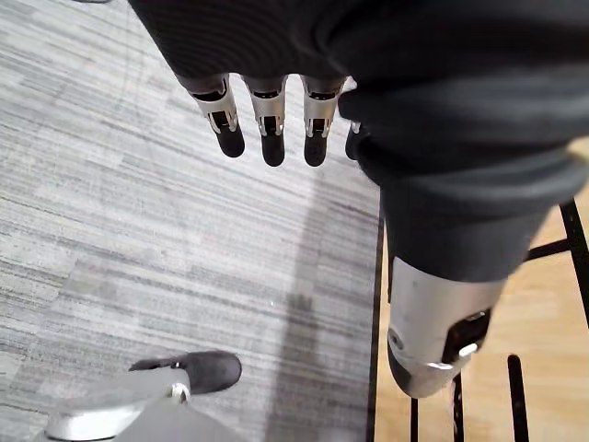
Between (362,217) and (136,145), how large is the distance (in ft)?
1.909

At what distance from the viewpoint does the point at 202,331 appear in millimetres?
546

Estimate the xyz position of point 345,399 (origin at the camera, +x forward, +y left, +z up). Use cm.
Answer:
(59.9, -9.3, -36.4)

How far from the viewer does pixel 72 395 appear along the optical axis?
0.451 metres

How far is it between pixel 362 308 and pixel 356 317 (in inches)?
1.09

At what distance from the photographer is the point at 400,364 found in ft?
0.319

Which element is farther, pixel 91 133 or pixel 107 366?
pixel 91 133

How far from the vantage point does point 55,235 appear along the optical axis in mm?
516

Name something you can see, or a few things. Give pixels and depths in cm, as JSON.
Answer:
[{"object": "grey floor", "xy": [139, 231], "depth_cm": 56.6}]

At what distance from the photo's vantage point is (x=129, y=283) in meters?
0.529

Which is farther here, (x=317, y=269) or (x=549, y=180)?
(x=317, y=269)

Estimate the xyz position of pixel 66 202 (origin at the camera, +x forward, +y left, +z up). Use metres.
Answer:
(0.541, 0.456, 0.053)

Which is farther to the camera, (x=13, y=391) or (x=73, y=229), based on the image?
(x=73, y=229)

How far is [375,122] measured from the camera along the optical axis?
5.8 centimetres

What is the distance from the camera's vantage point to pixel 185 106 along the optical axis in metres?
0.701

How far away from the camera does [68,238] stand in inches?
20.51

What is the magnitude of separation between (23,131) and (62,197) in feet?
0.550

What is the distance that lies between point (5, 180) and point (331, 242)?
67.4 cm
